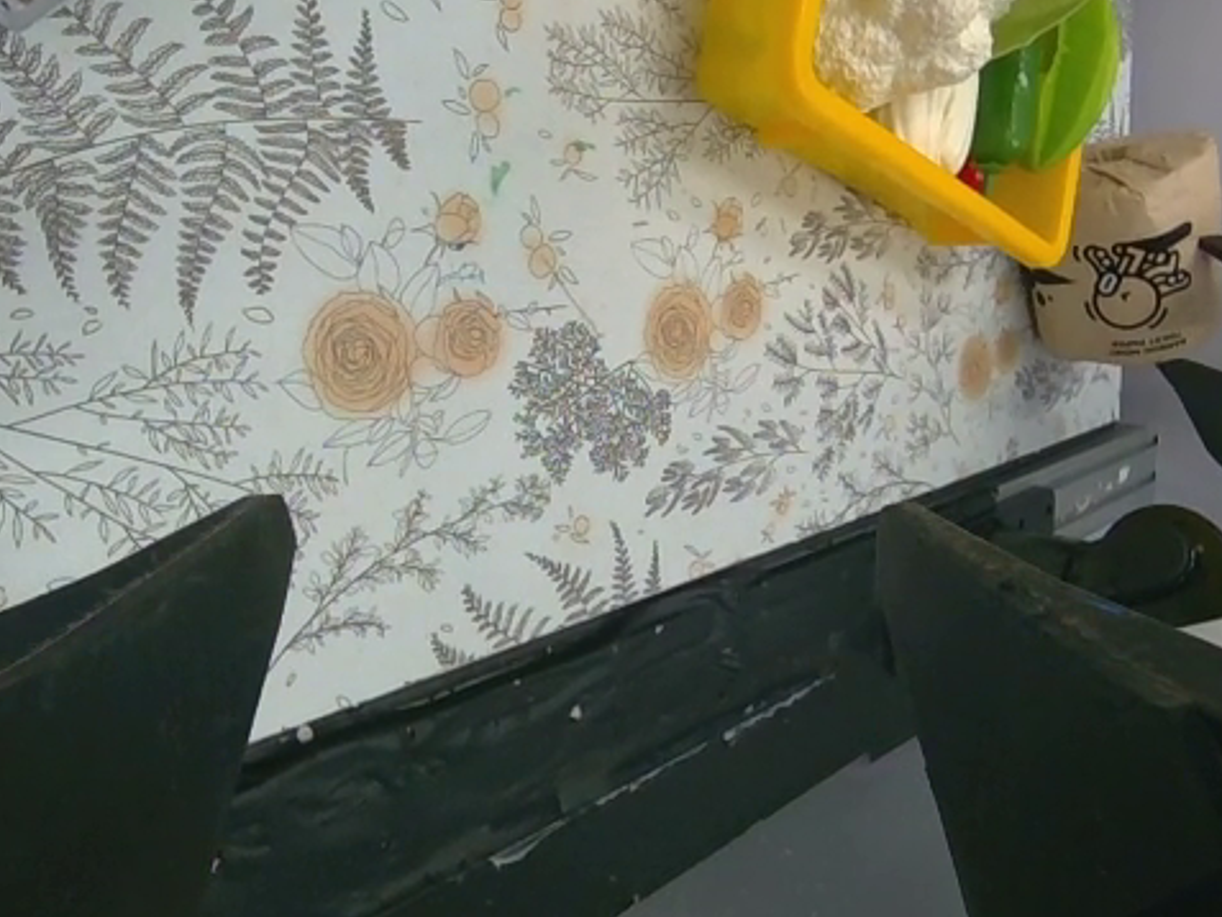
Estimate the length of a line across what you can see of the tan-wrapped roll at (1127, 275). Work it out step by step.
Actual size ≈ 13.1 cm
Edges: (1127, 139), (1127, 362)
Apparent size = 362 - 139 = 223 px
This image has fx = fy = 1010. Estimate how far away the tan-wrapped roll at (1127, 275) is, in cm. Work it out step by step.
Distance = focal length · actual size / apparent size = 1010 · 13.1 / 223 = 59.3 cm
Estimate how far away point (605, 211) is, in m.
0.383
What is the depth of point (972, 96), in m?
0.465
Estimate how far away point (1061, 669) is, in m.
0.091
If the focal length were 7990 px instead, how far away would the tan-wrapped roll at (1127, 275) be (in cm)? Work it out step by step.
Distance = focal length · actual size / apparent size = 7990 · 13.1 / 223 = 469.4 cm
